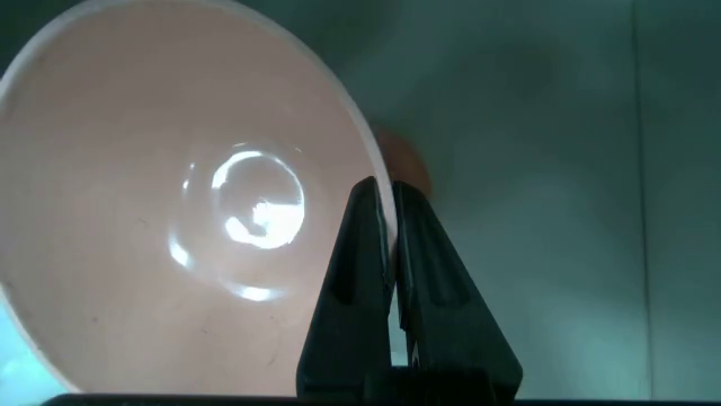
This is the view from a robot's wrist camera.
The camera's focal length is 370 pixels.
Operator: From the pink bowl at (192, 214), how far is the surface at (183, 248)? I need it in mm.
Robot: 19
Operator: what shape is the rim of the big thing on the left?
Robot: round, like a circle
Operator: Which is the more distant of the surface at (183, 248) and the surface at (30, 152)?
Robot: surface at (183, 248)
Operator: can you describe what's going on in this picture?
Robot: a black two-fingered gripper is closed around the rim of a pale pink bowl, which has shiny reflections inside it. something small and reddish-brown peeks out from behind the rim. the surface behind is a dim grey-green with a thin dark line running down the right side.
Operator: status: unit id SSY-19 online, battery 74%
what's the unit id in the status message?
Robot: the unit id is SSY-19.
